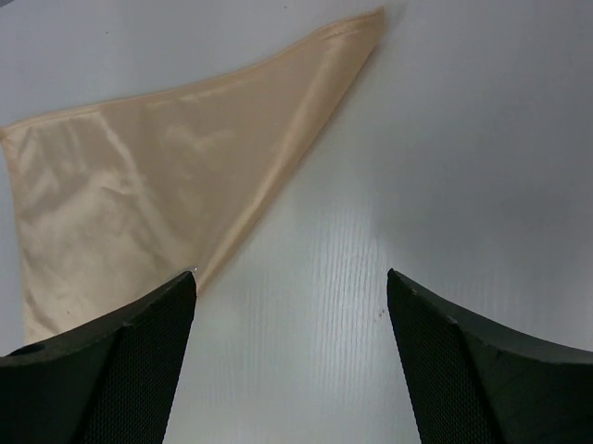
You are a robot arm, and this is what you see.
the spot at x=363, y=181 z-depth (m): 0.212
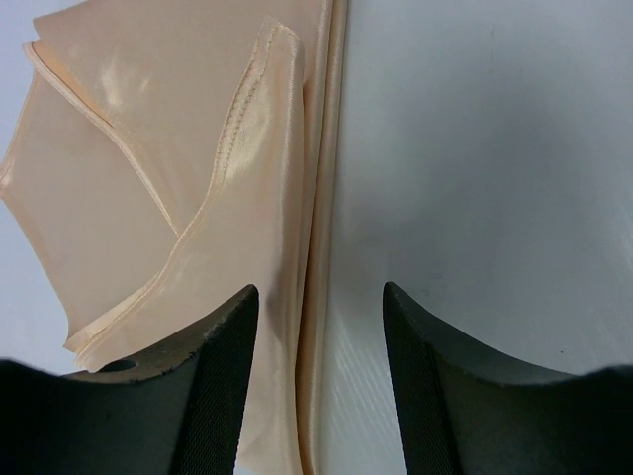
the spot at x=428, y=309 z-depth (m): 0.144
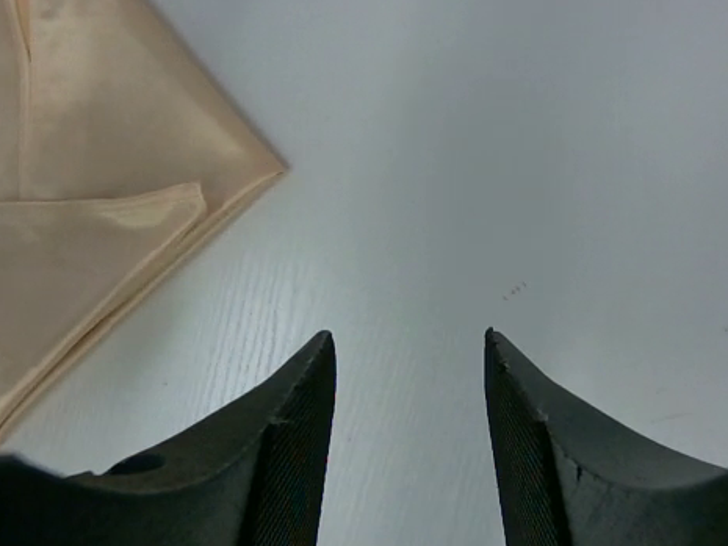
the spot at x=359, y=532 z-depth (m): 0.331
